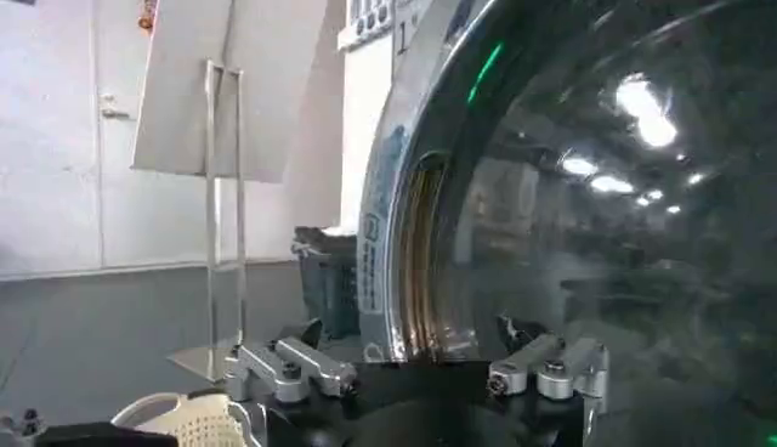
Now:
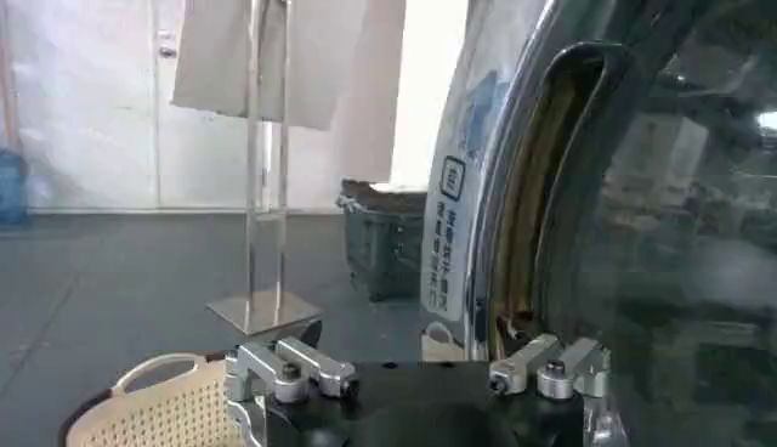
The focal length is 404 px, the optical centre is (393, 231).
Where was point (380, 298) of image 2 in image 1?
[338, 334]
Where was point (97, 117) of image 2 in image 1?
[35, 179]
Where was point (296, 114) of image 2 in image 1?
[250, 171]
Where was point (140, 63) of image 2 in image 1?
[82, 125]
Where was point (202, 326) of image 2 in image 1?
[165, 378]
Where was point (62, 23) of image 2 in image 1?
out of view
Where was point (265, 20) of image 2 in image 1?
[219, 89]
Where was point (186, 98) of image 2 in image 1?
[146, 162]
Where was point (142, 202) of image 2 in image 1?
[85, 263]
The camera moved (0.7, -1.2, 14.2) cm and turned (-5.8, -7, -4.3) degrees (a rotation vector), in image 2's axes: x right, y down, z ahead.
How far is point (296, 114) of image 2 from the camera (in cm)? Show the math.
Same point in image 1: (250, 171)
Lens distortion: small
Without the rotation = (250, 171) rotated by (5.8, 7, 4.3) degrees = (307, 123)
Disparity in x = 307 − 296 = 11 px
Pixels from centre = 307 − 393 = -86 px
Depth = (focal length × move right − pixels from centre × move ahead) / disparity = (404 × 0.7 − (-86) × 14.2) / 11 = (282.8 − (-1221.2)) / 11 = 1504 / 11 = 136.7 cm
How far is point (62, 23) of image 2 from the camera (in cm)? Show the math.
Same point in image 1: out of view, so can't triangulate
Estimated depth ≈ 234.5 cm
